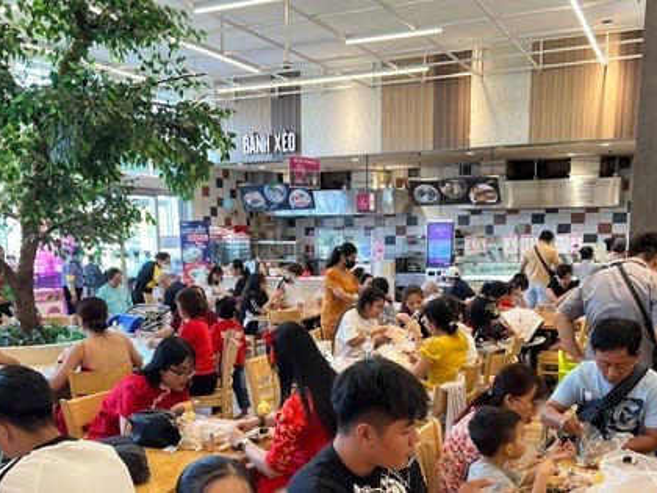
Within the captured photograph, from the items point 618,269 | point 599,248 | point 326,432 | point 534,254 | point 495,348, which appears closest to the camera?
point 326,432

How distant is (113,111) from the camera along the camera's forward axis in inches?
120

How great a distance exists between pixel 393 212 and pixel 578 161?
11.5 ft

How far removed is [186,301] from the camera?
4.04 meters

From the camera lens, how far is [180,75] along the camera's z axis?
369 centimetres

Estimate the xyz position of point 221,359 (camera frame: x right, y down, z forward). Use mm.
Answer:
(-868, 914, 4235)

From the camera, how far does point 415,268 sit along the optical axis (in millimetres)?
10815

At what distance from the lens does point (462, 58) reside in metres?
8.60

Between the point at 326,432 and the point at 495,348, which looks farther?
the point at 495,348

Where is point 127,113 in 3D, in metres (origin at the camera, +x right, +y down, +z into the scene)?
(-1.21, -0.80, 3.15)

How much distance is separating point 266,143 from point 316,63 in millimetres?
2375

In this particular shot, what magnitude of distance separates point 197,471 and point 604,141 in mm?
8072

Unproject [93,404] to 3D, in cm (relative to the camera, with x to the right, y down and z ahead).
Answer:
(-118, 79, 264)

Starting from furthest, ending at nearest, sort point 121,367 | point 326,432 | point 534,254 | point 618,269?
point 534,254
point 121,367
point 618,269
point 326,432

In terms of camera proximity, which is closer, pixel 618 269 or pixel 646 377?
pixel 646 377

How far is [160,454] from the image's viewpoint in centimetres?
232

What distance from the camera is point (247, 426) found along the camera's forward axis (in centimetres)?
259

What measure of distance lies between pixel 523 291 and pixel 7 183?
559 cm

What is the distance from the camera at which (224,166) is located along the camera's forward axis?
11.8 meters

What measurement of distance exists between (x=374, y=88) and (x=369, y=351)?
6.47m

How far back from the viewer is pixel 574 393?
225 cm

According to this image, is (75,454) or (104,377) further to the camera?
(104,377)

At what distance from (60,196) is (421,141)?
6570 millimetres
